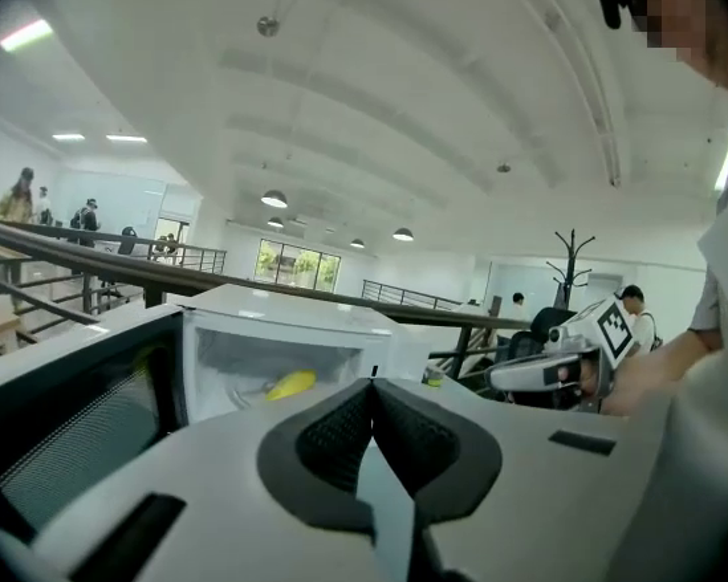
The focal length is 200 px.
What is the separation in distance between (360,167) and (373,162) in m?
0.306

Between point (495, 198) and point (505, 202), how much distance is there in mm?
271

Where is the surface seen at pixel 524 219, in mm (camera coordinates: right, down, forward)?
(3273, -1438, 3275)

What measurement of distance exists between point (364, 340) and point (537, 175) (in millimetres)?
4393

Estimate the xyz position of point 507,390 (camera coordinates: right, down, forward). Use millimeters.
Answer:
(154, 109, 177)

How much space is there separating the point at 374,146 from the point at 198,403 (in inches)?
164.73

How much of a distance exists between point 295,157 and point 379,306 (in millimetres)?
4409

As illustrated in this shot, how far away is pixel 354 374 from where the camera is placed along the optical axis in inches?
14.62

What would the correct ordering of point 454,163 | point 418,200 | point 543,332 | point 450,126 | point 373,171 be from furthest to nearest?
point 418,200 > point 373,171 > point 454,163 > point 450,126 > point 543,332

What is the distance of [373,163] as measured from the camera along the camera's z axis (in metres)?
3.756

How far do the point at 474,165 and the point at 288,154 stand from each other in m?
3.761

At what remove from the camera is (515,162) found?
2546mm

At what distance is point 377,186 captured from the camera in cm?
443.8

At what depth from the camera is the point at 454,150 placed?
113.16 inches

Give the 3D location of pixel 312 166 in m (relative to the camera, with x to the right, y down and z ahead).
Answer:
(-1.183, -2.814, 3.997)

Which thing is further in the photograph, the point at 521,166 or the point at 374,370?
the point at 521,166

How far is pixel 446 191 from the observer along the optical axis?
4124 mm

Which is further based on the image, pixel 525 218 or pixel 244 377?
pixel 525 218

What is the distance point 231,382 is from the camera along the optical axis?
386 mm

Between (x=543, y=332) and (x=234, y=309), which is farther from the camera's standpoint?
(x=543, y=332)

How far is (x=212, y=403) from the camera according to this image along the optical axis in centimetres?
30.3

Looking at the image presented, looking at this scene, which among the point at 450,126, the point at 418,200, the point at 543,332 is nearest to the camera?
the point at 543,332

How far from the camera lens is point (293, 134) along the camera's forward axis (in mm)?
3085
